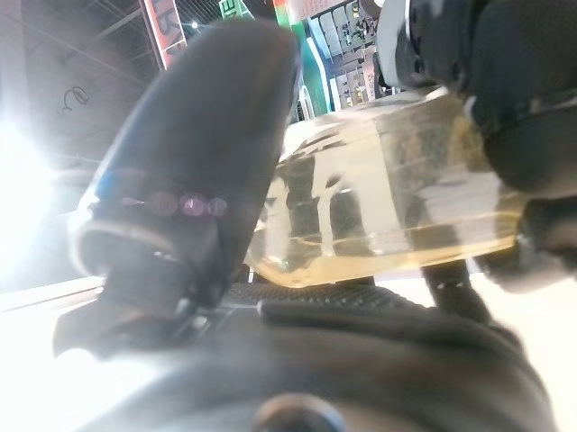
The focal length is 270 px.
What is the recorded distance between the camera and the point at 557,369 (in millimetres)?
188

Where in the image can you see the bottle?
[388,199]
